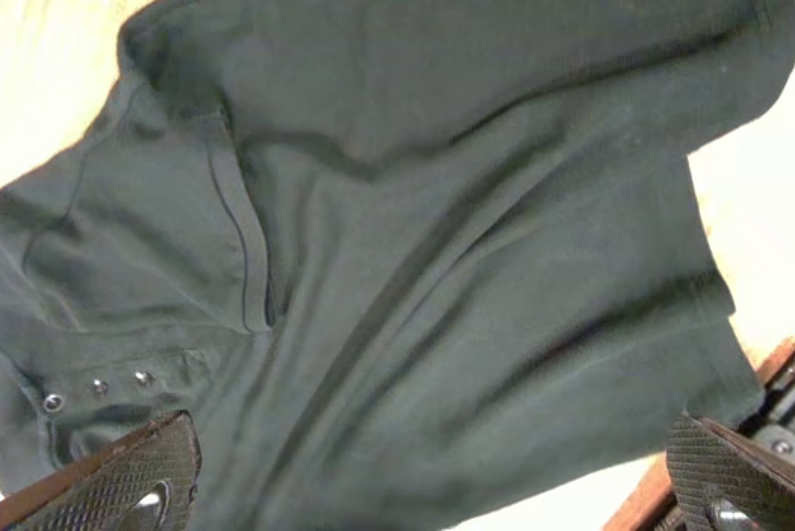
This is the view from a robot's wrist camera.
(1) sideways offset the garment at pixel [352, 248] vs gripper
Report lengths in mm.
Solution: 59 millimetres to the left, more or less.
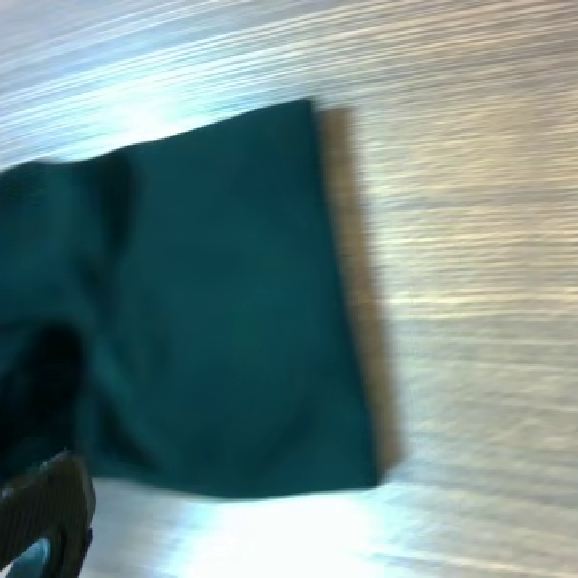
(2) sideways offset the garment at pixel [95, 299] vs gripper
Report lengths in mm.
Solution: 153 millimetres to the left, more or less.
